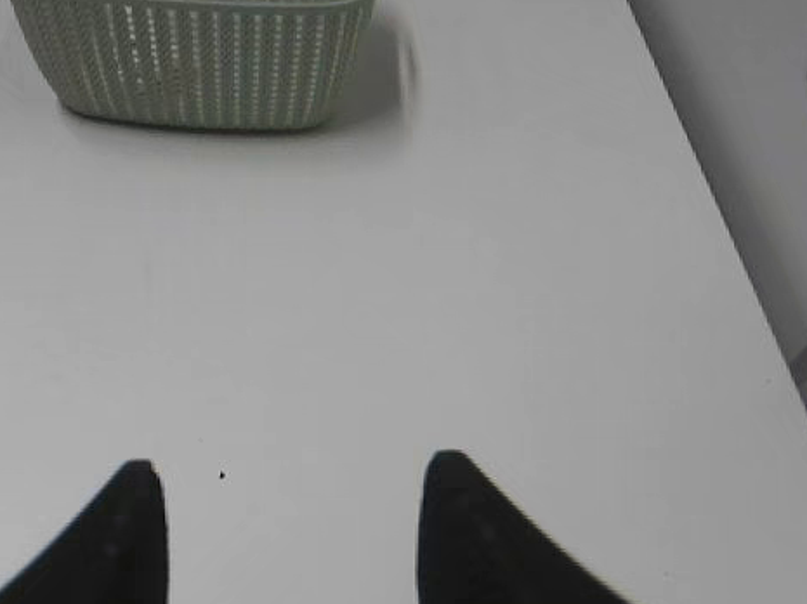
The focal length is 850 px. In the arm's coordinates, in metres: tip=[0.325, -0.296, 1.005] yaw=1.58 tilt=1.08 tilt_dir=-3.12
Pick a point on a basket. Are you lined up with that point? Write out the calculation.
Basket: pixel (190, 39)
Going straight down, the gripper lands: below the image
Error right in the image ≈ -0.052 m
Error up in the image ≈ 0.348 m
Image right, in the arm's axes = (cos(yaw), sin(yaw)) = (cos(1.58), sin(1.58)) = (-0.009, 1.000)
Image up, in the arm's axes = (-sin(yaw), cos(yaw)) = (-1.000, -0.009)
Move = error right · image right + error up · image up = -0.052 · (-0.009, 1.000) + 0.348 · (-1.000, -0.009) = (-0.348, -0.055) m
New position = tip + move = (0.325, -0.296) + (-0.348, -0.055) = (-0.023, -0.351) m
Distance to move = √((-0.348)² + (-0.055)²) = 0.352 m
Lined up (within 0.02 m)? 0.352 ≥ 0.02, so no
